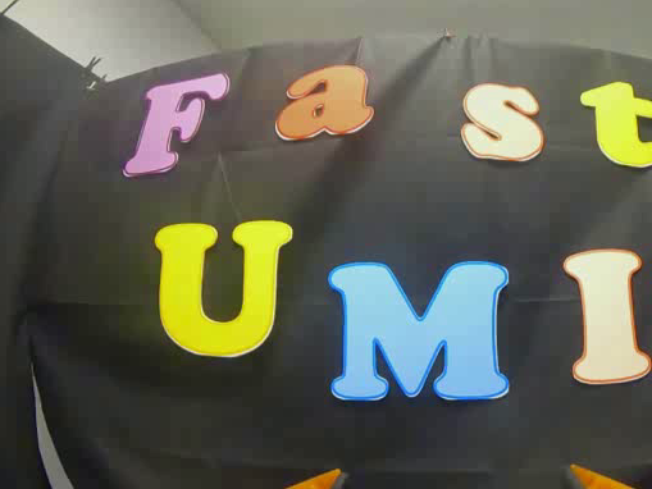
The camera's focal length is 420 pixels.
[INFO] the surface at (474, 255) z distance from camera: 75.9 centimeters
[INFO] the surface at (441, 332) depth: 73.3 centimeters
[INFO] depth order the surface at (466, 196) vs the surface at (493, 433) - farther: the surface at (466, 196)
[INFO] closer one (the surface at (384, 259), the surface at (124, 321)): the surface at (384, 259)
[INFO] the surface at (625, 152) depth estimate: 73.7 centimeters
